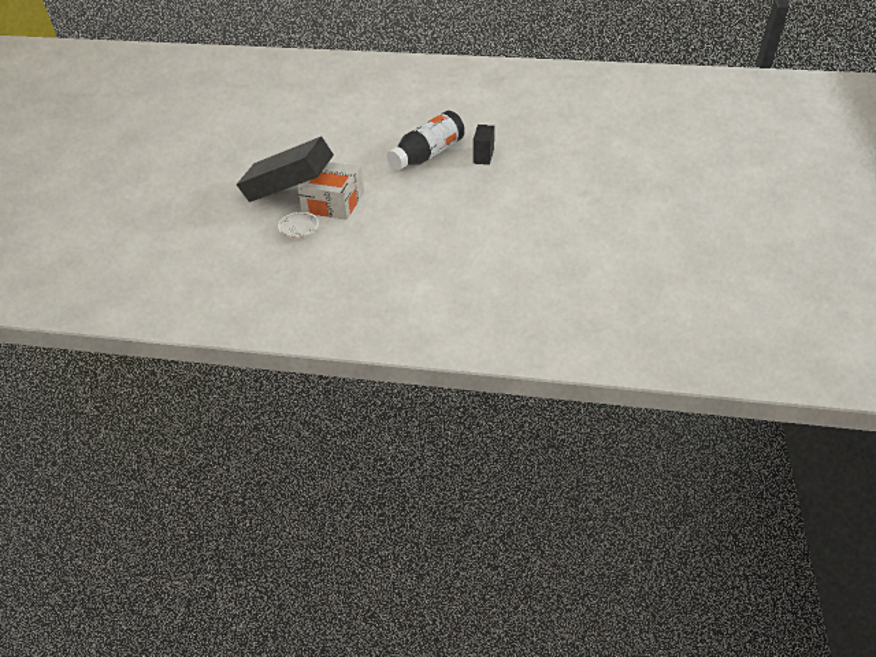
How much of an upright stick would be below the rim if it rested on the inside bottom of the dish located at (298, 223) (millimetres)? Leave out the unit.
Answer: 8
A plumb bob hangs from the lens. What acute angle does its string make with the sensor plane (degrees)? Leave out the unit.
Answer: 44
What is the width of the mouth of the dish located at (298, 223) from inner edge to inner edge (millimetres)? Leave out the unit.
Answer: 49
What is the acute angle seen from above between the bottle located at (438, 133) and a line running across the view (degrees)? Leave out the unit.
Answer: 48
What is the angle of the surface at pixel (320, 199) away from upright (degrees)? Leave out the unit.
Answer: 0
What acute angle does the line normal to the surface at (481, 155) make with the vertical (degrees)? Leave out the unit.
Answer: 90
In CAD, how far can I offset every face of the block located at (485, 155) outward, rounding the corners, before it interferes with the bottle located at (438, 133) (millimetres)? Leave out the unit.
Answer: 21
